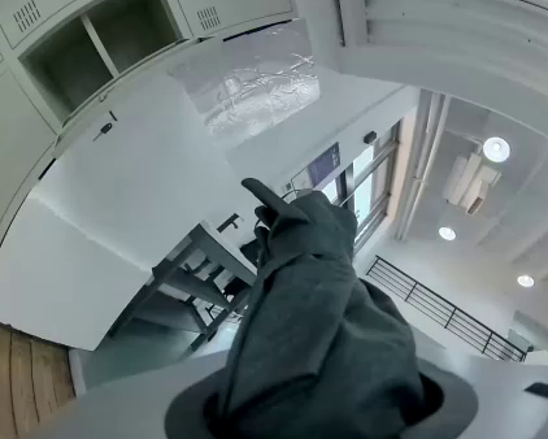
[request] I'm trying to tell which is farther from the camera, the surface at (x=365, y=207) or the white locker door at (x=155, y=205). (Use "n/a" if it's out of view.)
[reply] The surface at (x=365, y=207)
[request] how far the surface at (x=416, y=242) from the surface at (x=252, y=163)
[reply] 6.3 m
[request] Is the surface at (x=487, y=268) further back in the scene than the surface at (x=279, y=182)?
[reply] Yes
